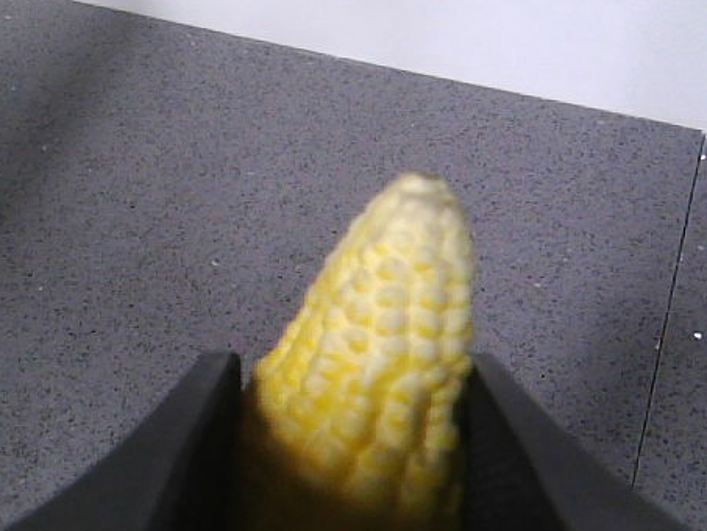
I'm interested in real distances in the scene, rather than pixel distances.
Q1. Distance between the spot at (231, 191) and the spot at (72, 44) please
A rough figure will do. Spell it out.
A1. two hundred twenty-two millimetres

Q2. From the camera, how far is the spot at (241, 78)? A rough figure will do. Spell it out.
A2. five hundred ninety-six millimetres

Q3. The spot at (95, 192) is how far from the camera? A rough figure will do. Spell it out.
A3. five hundred fifty-three millimetres

